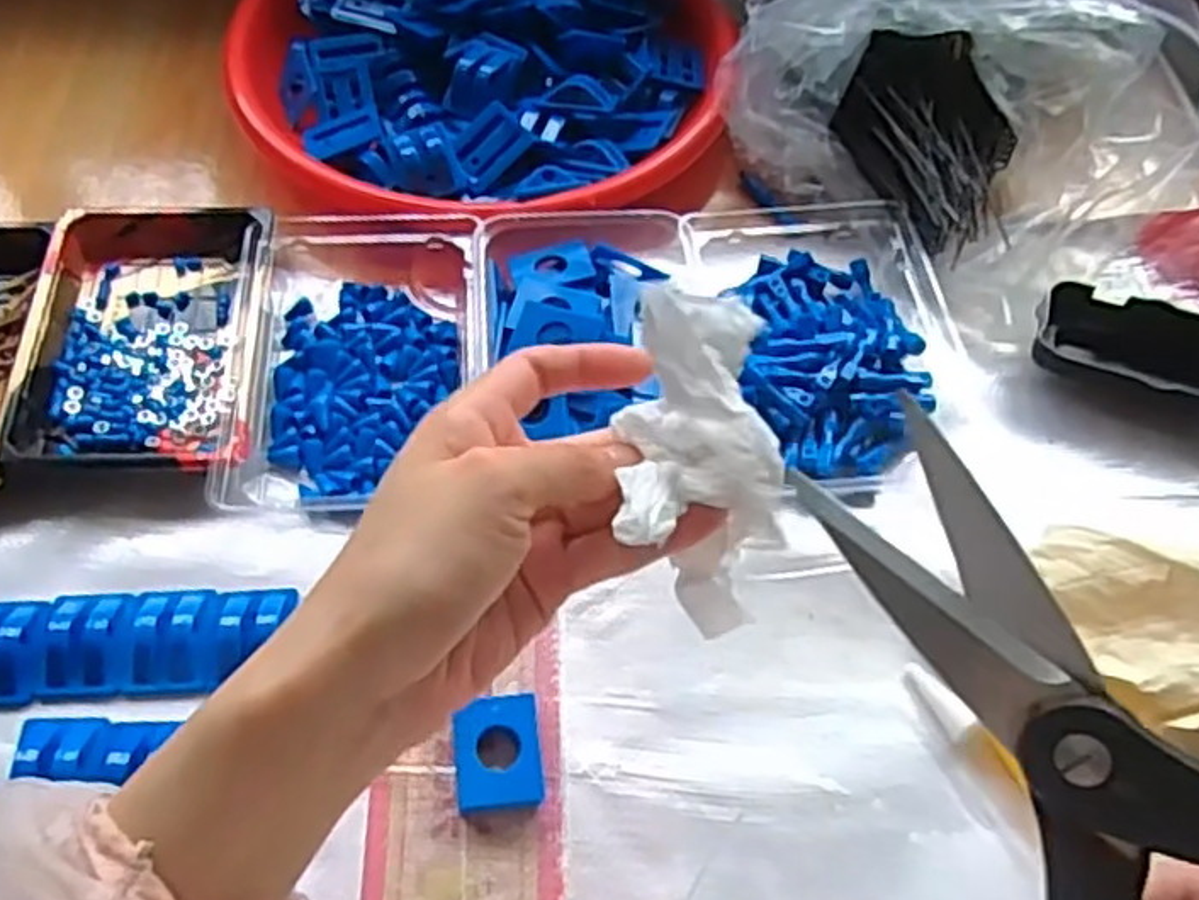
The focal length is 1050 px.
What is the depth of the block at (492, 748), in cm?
40.7
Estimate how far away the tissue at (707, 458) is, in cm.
32.4
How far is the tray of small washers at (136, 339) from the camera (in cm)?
51.8
